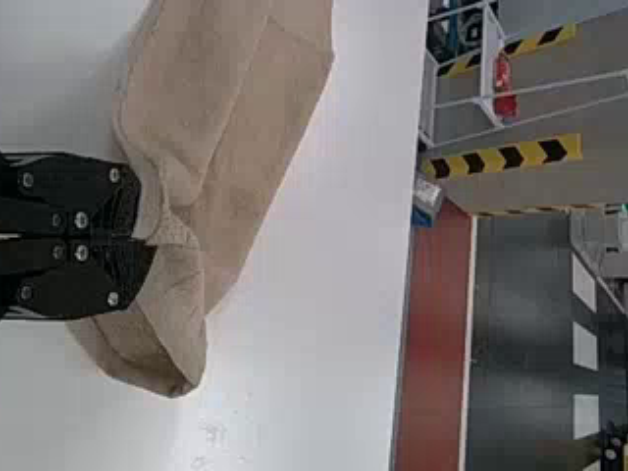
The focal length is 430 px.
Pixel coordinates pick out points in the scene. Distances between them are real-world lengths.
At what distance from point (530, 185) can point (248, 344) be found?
2.410 meters

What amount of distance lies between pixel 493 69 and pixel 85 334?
7.377 feet

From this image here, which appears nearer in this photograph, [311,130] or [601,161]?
[311,130]

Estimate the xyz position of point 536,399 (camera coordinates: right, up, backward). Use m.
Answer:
(2.166, -1.597, -4.207)

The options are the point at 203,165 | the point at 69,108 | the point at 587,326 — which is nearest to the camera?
the point at 69,108

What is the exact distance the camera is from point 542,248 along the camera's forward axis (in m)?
4.724

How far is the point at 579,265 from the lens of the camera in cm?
639.2

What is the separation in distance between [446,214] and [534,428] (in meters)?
2.672

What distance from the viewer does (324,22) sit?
0.516m

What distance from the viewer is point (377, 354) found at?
57.3cm

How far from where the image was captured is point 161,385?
30.4 centimetres

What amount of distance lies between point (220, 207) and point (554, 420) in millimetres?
5459

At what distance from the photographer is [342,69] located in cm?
54.9

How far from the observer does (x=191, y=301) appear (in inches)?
12.24

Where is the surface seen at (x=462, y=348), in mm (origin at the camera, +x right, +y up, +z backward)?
(980, -749, -2860)

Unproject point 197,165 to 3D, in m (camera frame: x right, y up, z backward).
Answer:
(-0.098, 0.059, -0.355)

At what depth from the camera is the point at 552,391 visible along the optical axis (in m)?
4.671

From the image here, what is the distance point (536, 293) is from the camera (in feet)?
14.646

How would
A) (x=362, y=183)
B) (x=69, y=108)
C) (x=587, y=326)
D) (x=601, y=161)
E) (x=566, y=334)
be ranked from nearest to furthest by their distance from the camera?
(x=69, y=108)
(x=362, y=183)
(x=601, y=161)
(x=566, y=334)
(x=587, y=326)

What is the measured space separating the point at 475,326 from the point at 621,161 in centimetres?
146.5

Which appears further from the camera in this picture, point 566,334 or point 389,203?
point 566,334

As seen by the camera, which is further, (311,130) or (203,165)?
(311,130)

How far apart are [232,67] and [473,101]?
1837 mm
